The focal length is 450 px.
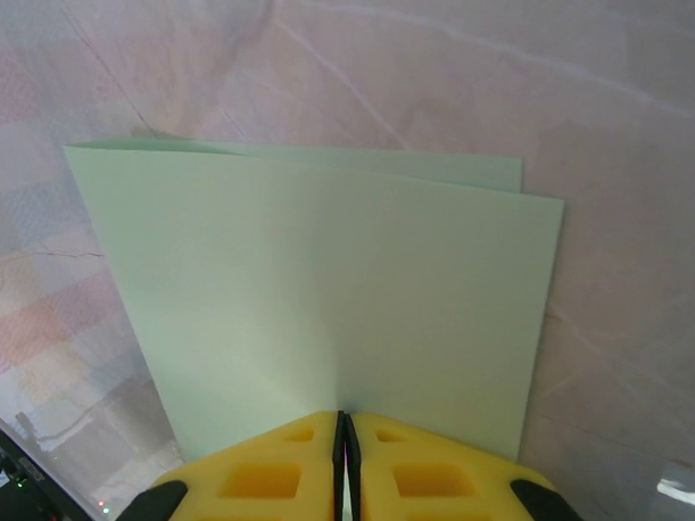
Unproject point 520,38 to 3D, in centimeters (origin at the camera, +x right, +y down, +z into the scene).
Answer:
(1.8, -2.3, 4.6)

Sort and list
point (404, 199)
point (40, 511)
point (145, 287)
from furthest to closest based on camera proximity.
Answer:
point (40, 511) → point (145, 287) → point (404, 199)

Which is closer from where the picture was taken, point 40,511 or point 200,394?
point 200,394

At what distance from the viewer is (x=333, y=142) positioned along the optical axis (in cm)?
6.4

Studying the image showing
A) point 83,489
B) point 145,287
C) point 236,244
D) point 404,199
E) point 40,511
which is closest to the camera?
point 404,199

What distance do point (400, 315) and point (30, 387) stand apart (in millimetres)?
301

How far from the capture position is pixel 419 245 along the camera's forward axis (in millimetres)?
63

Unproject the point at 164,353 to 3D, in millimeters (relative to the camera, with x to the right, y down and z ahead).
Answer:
(-50, 25, 121)

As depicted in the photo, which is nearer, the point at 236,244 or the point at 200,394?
the point at 236,244

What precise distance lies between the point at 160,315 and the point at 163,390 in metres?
0.03

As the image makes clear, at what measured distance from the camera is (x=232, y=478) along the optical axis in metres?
0.07

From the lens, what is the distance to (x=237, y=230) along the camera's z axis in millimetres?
82

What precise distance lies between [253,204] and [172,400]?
85mm

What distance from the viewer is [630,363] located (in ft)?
0.18

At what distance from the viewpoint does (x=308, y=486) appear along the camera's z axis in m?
0.06

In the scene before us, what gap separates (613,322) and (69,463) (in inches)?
15.03

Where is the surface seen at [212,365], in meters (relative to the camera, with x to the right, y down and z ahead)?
(-0.034, 0.026, 0.110)

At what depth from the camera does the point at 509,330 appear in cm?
6.1

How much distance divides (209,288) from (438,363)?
0.05 metres

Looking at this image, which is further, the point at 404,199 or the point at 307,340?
the point at 307,340

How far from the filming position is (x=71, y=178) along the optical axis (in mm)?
116

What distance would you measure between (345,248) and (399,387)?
0.03m

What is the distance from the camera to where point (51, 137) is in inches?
4.41
